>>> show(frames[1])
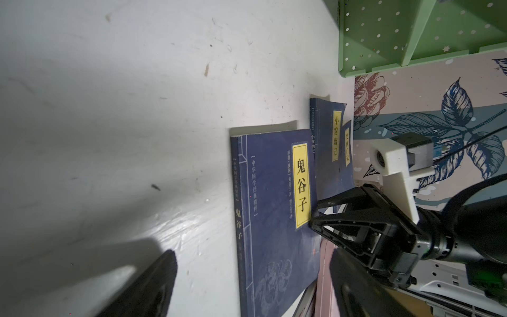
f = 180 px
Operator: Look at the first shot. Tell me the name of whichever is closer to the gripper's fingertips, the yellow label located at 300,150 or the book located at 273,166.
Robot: book
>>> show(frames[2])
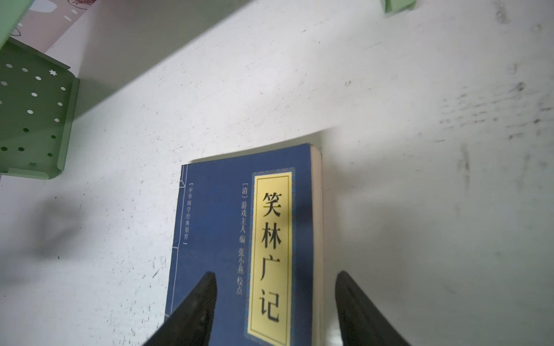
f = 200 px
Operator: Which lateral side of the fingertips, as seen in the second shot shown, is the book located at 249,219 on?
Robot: left
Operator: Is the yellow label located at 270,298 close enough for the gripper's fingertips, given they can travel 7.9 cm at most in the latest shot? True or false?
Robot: true
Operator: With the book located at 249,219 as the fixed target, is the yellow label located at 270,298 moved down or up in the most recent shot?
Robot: up
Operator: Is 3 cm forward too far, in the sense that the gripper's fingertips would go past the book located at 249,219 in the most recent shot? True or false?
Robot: false
